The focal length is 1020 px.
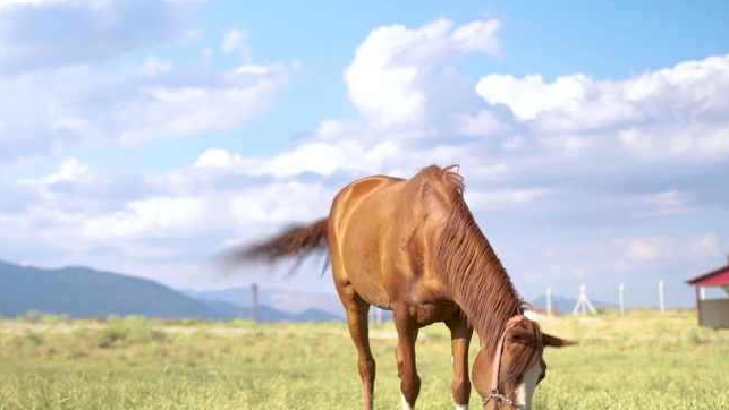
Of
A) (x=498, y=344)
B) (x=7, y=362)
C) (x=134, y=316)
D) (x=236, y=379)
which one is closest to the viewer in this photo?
(x=498, y=344)

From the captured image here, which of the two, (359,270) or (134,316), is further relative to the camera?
(134,316)

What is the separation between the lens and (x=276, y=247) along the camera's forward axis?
39.5 ft

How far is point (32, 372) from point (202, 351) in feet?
31.0

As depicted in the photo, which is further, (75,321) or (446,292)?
(75,321)

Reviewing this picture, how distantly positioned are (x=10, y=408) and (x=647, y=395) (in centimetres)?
691

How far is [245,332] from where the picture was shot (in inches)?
1415

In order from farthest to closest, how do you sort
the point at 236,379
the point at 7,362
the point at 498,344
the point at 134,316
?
the point at 134,316
the point at 7,362
the point at 236,379
the point at 498,344

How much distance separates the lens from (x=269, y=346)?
92.1ft

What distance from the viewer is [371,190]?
10.3 metres

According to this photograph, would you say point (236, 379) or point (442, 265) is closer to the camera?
point (442, 265)

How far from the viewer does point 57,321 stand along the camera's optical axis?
43.4 metres

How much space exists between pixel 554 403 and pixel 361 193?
3.04 m

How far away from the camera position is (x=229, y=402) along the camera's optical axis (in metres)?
10.1

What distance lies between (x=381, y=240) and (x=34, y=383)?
515cm

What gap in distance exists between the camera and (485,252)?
774 centimetres

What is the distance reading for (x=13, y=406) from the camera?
913 centimetres

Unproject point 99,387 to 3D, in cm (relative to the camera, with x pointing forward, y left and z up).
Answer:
(1165, 309, -215)

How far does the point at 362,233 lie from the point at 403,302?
3.91 ft

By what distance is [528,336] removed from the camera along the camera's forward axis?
725 cm

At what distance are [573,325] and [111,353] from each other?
73.8ft

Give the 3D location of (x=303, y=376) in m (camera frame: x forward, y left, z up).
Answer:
(17.26, 1.04, -2.91)

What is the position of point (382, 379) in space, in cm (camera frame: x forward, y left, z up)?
(1508, -25, -257)
